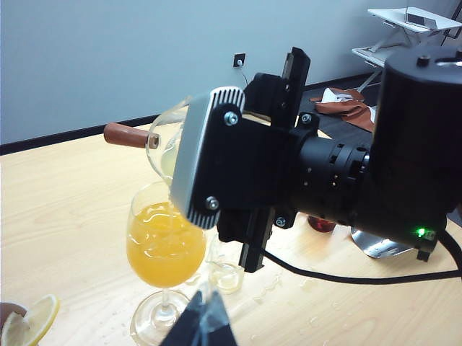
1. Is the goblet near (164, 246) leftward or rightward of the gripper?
left
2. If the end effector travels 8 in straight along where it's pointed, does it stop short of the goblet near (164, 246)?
no
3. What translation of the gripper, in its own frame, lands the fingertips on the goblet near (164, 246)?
left by 2.2 in; down by 4.5 in; forward by 6.1 in
